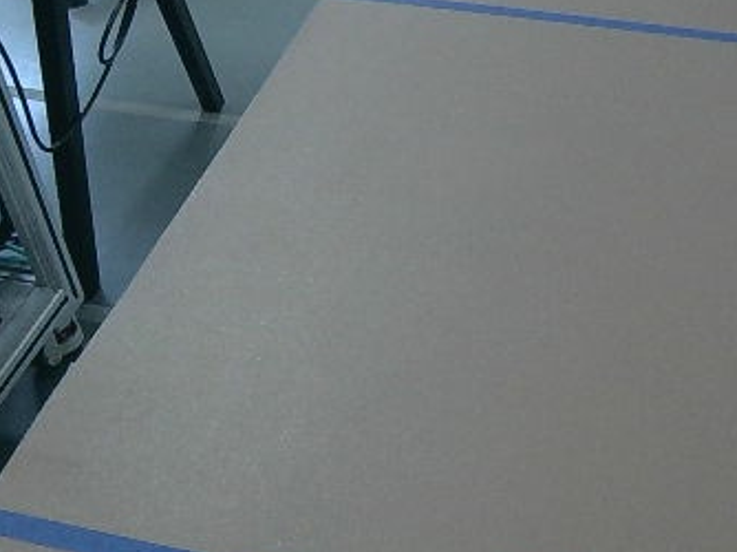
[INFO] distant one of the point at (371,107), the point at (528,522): The point at (371,107).
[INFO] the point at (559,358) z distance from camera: 17 in.
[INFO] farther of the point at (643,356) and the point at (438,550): The point at (643,356).
